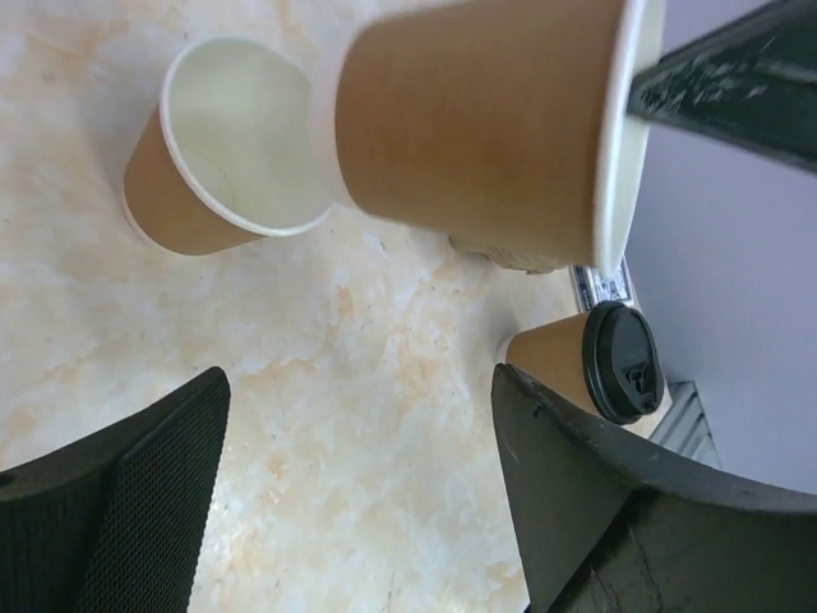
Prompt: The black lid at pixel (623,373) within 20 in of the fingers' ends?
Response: Yes

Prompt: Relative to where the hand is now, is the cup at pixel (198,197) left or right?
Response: Left

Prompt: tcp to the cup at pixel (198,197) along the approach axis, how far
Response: 0.086 m

